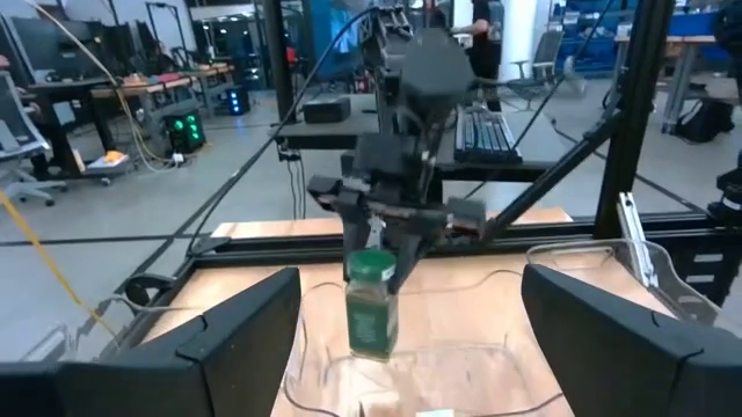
Would a leftward move of the gripper carry it toward the green lid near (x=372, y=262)? (yes/no)
yes
Is the robot's gripper left of the green-capped bottle in this frame? (yes/no)
no
